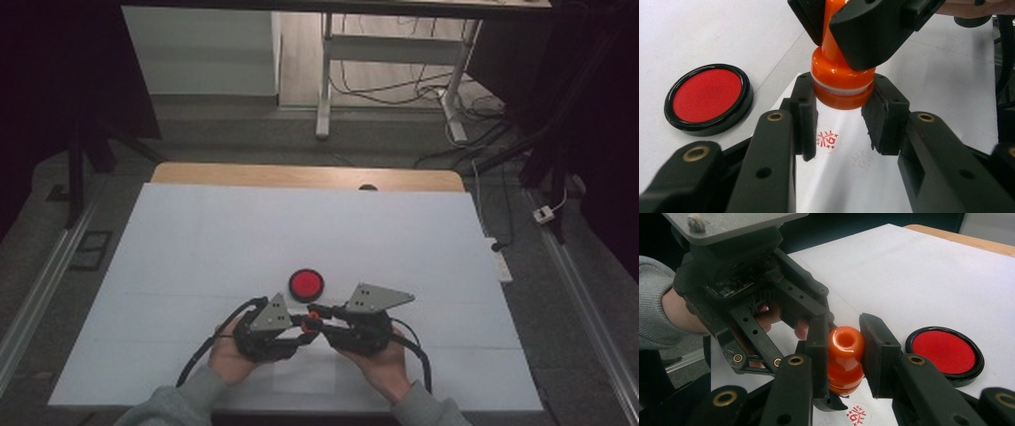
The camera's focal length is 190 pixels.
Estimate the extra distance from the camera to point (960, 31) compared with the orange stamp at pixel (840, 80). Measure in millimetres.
approximately 140 millimetres
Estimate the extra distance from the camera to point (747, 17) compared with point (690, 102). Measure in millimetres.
approximately 84 millimetres
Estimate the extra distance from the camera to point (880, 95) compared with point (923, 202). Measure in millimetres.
approximately 21 millimetres
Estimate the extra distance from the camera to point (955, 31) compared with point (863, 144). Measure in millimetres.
approximately 74 millimetres
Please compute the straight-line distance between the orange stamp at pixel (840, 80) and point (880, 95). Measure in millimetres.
approximately 19 millimetres
